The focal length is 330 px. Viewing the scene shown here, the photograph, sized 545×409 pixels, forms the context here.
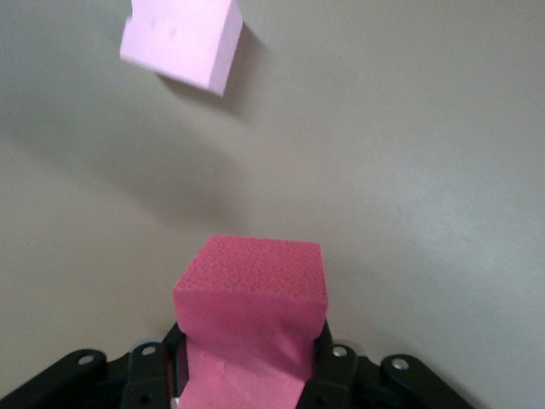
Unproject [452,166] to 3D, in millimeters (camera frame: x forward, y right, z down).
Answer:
(282, 153, -36)

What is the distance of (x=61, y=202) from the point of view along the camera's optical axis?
30.5cm

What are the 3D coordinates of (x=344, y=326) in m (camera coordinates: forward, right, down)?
(0.325, 0.068, 0.117)

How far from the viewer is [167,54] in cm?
21.4

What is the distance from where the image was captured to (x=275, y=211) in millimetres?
298

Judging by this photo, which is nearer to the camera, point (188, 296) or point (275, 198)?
point (188, 296)

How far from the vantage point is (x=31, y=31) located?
10.62 inches

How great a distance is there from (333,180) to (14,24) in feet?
0.961

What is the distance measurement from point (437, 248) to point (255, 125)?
198 millimetres

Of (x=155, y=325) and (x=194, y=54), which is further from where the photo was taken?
(x=155, y=325)

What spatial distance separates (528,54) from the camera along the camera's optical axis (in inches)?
10.19

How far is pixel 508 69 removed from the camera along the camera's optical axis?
0.859 ft

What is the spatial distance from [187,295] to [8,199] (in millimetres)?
288

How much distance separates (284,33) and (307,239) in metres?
0.174

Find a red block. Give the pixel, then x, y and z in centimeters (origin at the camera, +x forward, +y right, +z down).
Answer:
(252, 316), at (12.1, -0.8, 4.0)

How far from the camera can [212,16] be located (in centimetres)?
20.7

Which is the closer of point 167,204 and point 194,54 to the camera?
point 194,54

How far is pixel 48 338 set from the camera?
1.122 feet
